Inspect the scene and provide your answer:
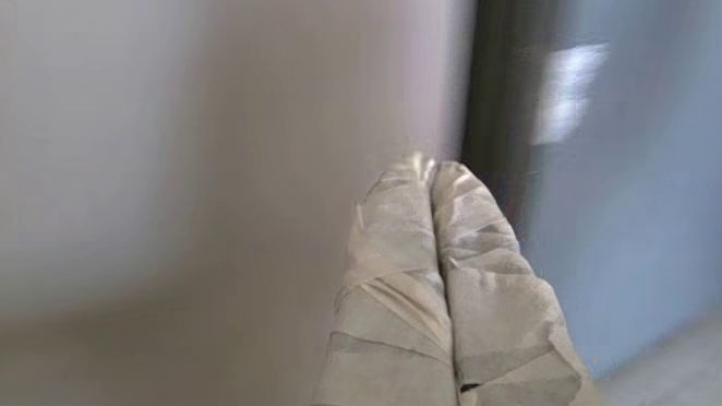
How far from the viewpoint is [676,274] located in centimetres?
102.6

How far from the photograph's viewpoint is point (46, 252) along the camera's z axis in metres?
0.55

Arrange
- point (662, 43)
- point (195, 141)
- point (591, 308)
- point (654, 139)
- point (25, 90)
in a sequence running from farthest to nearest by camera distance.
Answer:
point (591, 308) → point (654, 139) → point (662, 43) → point (195, 141) → point (25, 90)

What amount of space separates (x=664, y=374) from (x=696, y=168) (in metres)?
0.47

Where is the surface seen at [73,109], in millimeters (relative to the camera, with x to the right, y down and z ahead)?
(-193, -62, 486)

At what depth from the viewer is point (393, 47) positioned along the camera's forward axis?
1.977 ft

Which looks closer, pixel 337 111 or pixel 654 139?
pixel 337 111

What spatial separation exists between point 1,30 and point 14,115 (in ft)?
0.19

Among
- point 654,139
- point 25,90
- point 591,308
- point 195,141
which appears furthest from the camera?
point 591,308

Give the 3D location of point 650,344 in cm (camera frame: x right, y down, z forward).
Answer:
(47.0, 23.0, 116.6)

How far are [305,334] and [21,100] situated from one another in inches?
16.25

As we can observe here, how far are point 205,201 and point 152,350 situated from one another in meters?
0.17

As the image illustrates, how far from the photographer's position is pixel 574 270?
84.3cm

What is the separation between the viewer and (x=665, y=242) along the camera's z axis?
36.94 inches

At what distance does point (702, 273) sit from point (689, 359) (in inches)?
7.47

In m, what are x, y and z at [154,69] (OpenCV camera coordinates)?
(-0.142, -0.092, 0.498)

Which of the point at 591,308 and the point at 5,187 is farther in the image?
the point at 591,308

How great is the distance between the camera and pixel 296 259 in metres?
0.70

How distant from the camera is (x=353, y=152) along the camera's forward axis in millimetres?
652

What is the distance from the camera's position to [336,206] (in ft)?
2.25

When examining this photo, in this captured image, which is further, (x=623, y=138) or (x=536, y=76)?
(x=623, y=138)

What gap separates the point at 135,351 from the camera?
661mm

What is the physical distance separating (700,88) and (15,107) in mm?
635
